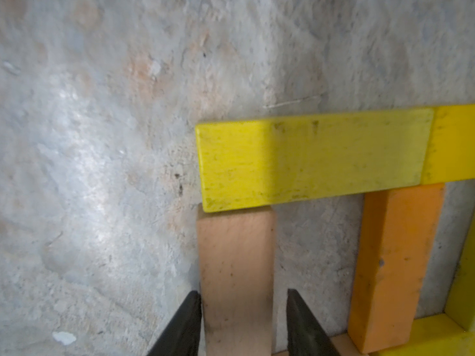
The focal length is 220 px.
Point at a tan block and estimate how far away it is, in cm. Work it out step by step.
Position in the image: (236, 255)
Endpoints: (200, 281), (273, 283)
Size in the image = √((273 - 200)² + (283 - 281)²) = 73 px
Actual size ≈ 2.8 cm
Distance from the camera = focal length · actual size / size in the image = 220 · 2.8 / 73 = 8.4 cm
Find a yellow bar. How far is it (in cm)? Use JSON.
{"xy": [308, 158], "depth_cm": 8.1}
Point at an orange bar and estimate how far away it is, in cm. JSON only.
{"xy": [396, 266], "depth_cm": 10.4}
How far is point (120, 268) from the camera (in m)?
0.096
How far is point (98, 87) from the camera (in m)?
0.077
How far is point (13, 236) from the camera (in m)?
0.084
